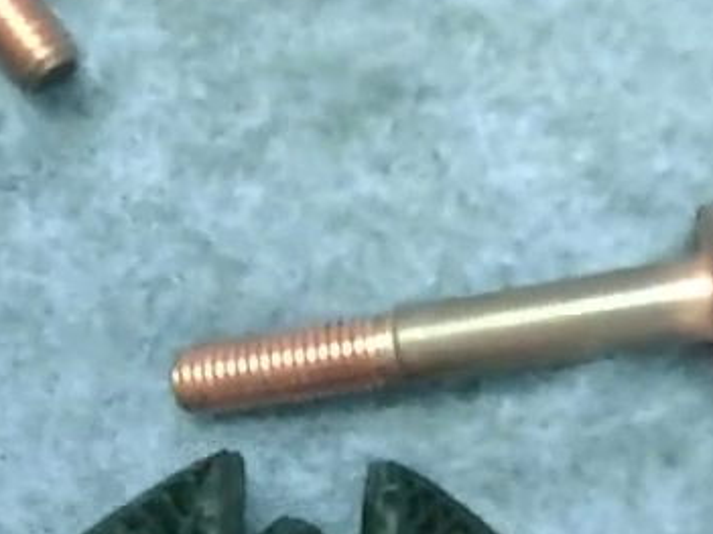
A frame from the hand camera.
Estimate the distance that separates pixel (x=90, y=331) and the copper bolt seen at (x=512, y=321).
56 mm
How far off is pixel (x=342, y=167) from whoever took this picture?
116 mm
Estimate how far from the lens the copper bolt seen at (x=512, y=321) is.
107 mm
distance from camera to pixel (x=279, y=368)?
113 mm
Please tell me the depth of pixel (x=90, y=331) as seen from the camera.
122 mm
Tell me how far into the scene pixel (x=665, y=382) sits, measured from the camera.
114 mm
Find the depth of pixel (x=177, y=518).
106 mm
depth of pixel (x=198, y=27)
116 mm
